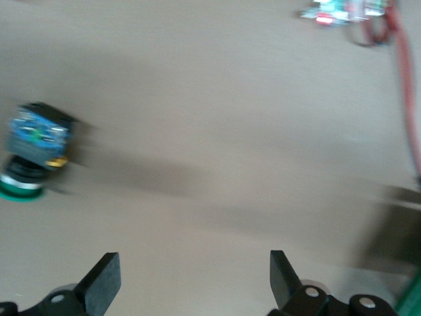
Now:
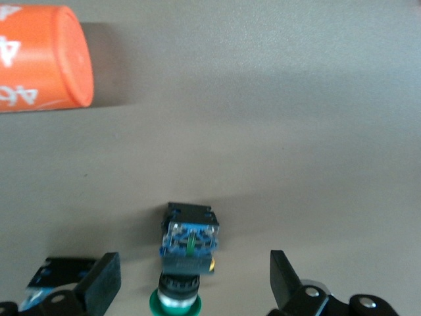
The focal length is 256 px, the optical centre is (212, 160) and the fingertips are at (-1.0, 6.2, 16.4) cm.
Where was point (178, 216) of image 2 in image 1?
[34, 107]
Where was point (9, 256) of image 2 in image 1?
out of view
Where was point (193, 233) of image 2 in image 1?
[42, 126]
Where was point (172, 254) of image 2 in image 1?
[14, 134]
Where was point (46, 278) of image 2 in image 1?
out of view
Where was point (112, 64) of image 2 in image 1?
out of view
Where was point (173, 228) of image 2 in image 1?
[25, 114]
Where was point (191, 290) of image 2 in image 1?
[31, 176]
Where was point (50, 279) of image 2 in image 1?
out of view
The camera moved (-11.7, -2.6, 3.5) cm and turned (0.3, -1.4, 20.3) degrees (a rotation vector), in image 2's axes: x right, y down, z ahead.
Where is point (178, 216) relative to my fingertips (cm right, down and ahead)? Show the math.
In image 1: (34, 107)
Lens distortion: small
With the camera's turn undone = (34, 107) rotated by (-0.3, 1.4, -20.3) degrees = (36, 172)
Shift in x = 36 - 178 = -142 px
Pixels from centre = 36 - 212 = -176 px
Depth = (focal length * move right - pixels from centre * move ahead) / shift = (256 * (-11.7) - (-176) * 3.5) / (-142) = (-2995.2 - (-616)) / (-142) = -2379.2 / (-142) = 16.8 cm
Right of the camera = (x - centre x) * depth / focal length = (178 - 212) * 16.8 / 256 = -2.2 cm
Down from the camera = (y - centre y) * depth / focal length = (216 - 160) * 16.8 / 256 = 3.7 cm
From the fingertips = (right, down, depth) - fingertips = (-2.2, 3.7, 16.8) - (-1.0, 6.2, 16.4) = (-1.2, -2.5, 0.4) cm
If I closed now, would that point be between the fingertips? no
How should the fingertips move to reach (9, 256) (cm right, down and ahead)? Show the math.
In image 1: out of view, so can't triangulate
Estimated depth: about 17.0 cm
Right of the camera: about -13.7 cm
Down from the camera: about 6.4 cm
From the fingertips = (right, down, depth) - fingertips = (-13.7, 6.4, 17.0) - (-1.0, 6.2, 16.4) = (-12.7, 0.2, 0.6) cm
If I closed now, would that point be between the fingertips? no
